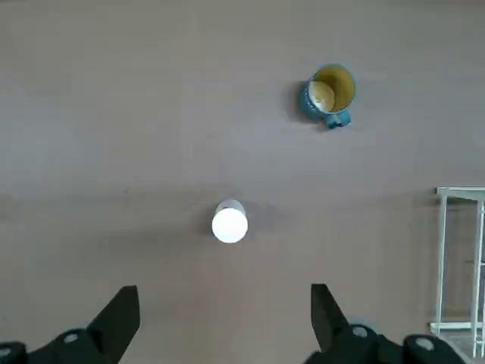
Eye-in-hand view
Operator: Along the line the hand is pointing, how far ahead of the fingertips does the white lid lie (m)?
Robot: Something like 0.321 m.
